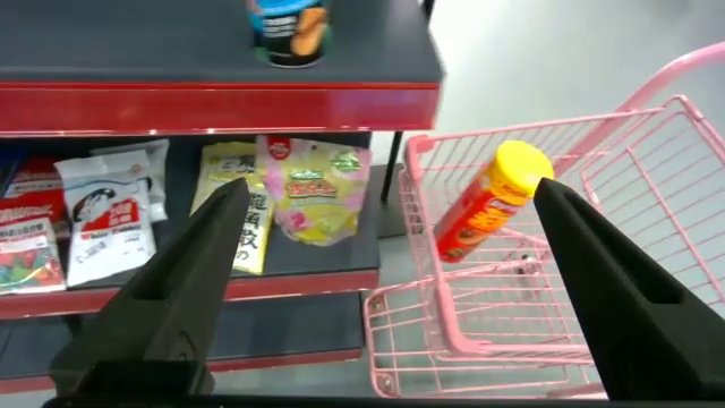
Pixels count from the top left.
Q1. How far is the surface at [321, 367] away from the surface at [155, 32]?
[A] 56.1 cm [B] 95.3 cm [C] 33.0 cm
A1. [B] 95.3 cm

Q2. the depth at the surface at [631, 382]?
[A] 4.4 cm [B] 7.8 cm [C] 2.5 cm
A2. [B] 7.8 cm

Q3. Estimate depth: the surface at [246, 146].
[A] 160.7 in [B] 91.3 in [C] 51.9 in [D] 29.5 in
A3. [D] 29.5 in

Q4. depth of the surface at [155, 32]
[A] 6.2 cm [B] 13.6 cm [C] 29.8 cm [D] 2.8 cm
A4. [C] 29.8 cm

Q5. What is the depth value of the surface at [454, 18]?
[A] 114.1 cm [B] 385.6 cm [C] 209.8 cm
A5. [C] 209.8 cm

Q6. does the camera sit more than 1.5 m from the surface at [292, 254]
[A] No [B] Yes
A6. [A] No

